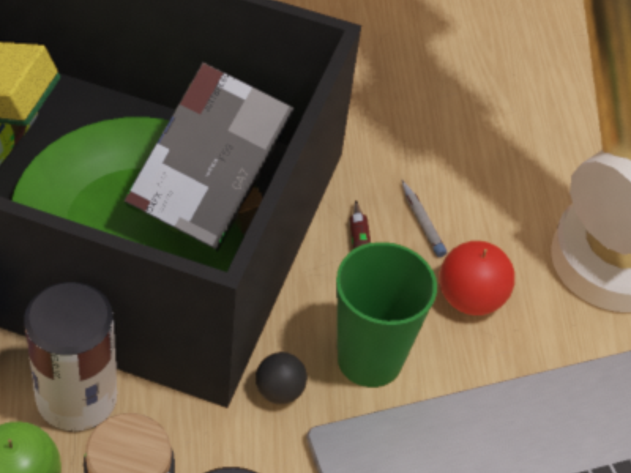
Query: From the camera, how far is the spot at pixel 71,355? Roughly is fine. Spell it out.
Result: ninety-nine centimetres
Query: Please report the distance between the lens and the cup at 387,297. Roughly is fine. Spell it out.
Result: one hundred thirteen centimetres
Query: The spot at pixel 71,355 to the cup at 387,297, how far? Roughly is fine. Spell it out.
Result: twenty-eight centimetres
